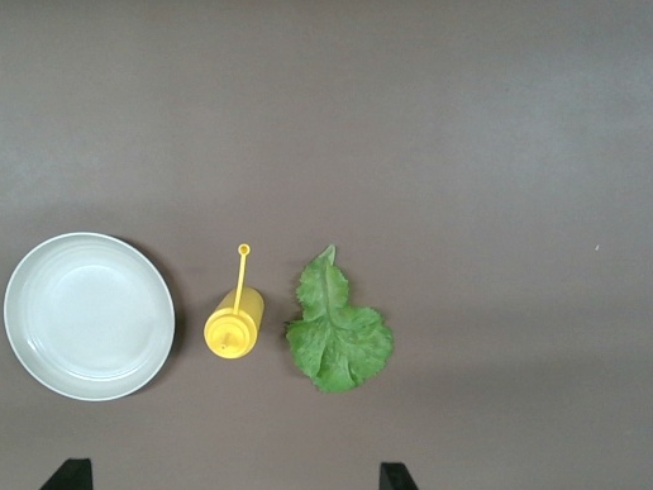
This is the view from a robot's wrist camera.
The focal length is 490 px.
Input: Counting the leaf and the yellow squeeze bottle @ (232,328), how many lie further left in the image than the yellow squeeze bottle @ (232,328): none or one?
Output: None.
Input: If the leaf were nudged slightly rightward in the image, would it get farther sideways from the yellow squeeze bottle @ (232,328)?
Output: Yes.
